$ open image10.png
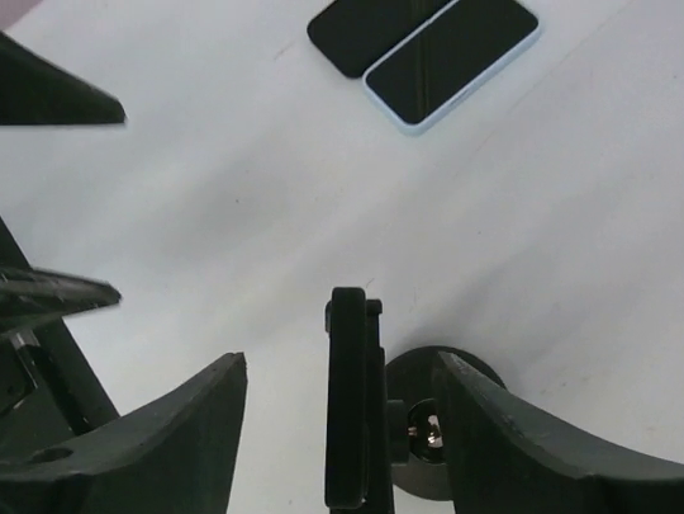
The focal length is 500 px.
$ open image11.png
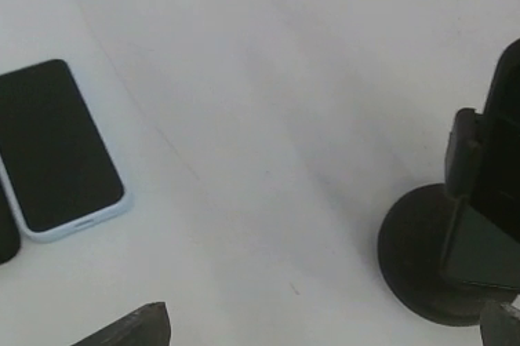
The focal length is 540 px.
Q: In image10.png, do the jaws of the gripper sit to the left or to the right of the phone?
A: left
